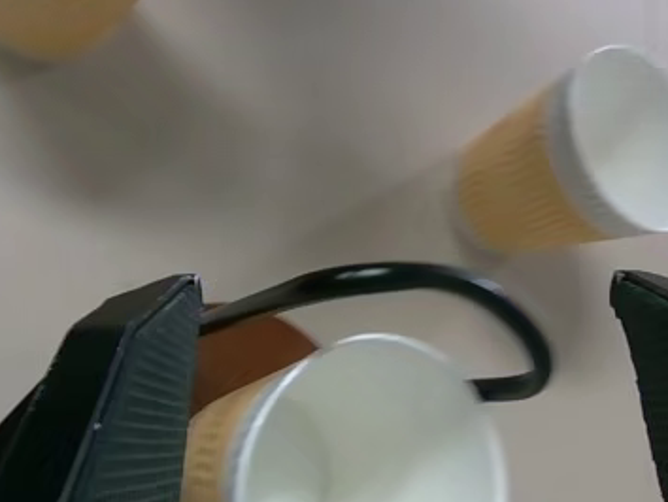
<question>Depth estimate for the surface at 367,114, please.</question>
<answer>Somewhere near 32.2 cm.</answer>
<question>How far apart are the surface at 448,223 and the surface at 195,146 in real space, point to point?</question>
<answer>Straight line: 11.9 cm.</answer>
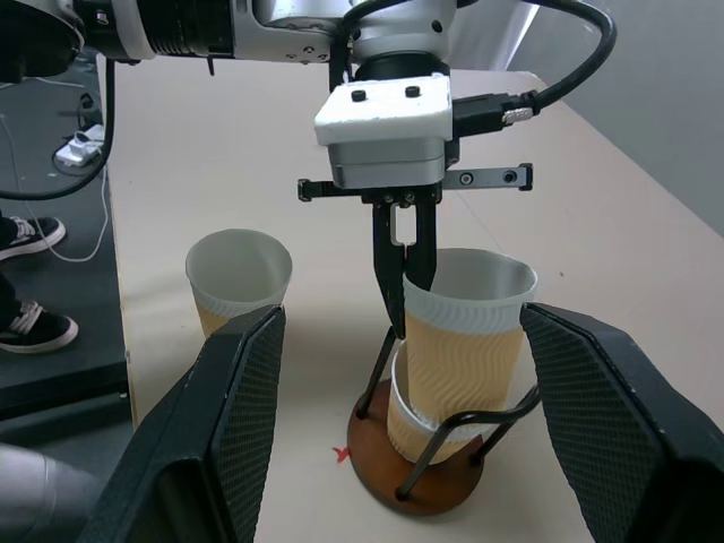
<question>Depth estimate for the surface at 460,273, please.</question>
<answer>Somewhere near 26.5 cm.</answer>
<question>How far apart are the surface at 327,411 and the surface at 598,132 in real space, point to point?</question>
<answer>Straight line: 75.8 cm.</answer>
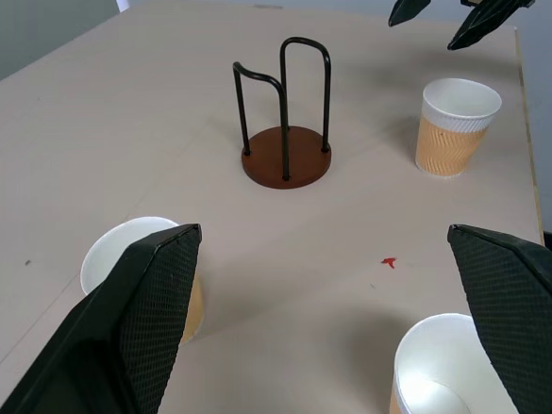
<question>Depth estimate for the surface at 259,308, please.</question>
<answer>Somewhere near 30.9 cm.</answer>
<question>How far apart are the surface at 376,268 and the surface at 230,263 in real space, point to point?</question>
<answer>Straight line: 13.1 cm.</answer>
